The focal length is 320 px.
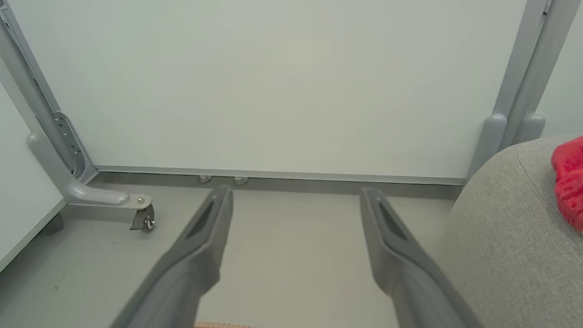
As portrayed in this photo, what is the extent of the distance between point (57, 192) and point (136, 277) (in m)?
0.256

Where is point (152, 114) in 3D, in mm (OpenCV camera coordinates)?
(-293, -104, 665)

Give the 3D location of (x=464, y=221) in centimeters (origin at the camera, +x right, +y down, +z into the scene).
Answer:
(20.2, 6.7, 37.2)

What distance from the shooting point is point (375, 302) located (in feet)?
1.722

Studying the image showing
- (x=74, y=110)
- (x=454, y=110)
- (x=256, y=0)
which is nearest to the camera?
(x=256, y=0)

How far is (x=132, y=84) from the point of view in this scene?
2.066 ft

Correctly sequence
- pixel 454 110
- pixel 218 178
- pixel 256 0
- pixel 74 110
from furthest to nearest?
1. pixel 218 178
2. pixel 74 110
3. pixel 454 110
4. pixel 256 0

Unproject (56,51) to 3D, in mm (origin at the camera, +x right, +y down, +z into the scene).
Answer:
(-462, -222, 606)

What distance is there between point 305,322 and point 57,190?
57.0 cm

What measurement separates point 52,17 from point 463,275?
777mm

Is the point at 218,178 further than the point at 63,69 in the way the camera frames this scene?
Yes

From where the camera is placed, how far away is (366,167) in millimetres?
675

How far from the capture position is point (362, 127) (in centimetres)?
62.1

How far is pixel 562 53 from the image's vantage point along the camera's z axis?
497mm

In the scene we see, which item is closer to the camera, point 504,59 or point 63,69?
point 504,59

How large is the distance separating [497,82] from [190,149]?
1.981 feet

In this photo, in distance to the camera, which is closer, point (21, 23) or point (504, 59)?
point (504, 59)

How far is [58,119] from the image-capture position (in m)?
0.683

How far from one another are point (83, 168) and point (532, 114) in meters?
0.942

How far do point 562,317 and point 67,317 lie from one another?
0.685m

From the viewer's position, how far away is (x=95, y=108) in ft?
2.207

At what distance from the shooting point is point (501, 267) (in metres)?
0.288

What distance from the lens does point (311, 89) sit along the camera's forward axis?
1.939 feet
